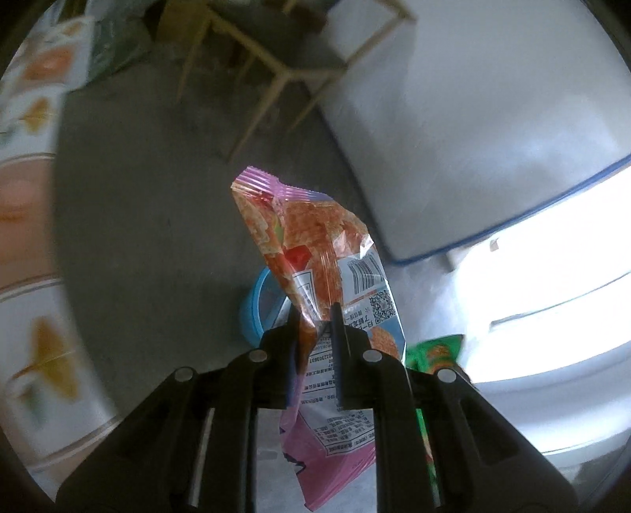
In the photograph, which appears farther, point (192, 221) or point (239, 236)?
point (239, 236)

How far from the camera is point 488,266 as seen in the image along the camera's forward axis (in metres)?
2.24

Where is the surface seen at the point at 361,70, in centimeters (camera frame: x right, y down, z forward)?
(20.8, -85.7, 90.4)

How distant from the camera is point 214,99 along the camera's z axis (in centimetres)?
76.0

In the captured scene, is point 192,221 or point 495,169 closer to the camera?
point 192,221

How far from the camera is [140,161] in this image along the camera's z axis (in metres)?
0.53

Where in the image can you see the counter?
[28,220]

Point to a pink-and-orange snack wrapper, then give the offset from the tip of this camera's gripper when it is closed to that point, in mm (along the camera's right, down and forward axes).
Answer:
(315,252), offset (-1, -34, -5)

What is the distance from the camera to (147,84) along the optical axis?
0.59 m

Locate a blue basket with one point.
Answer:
(252, 311)

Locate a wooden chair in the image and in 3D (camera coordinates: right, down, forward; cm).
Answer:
[275,66], at (-9.3, -41.2, 42.4)

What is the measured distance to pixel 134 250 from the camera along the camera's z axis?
47.2 centimetres

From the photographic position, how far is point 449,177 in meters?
0.81

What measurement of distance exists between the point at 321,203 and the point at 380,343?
3.49 inches

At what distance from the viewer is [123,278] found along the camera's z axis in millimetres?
435

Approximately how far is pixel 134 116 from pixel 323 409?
36.06 inches

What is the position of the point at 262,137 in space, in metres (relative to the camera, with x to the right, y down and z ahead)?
(-0.209, -0.432, 0.844)

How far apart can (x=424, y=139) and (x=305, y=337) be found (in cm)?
97.9

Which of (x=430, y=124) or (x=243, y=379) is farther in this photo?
(x=430, y=124)

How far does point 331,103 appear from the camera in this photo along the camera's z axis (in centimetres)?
106.6

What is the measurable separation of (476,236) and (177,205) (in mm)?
1029
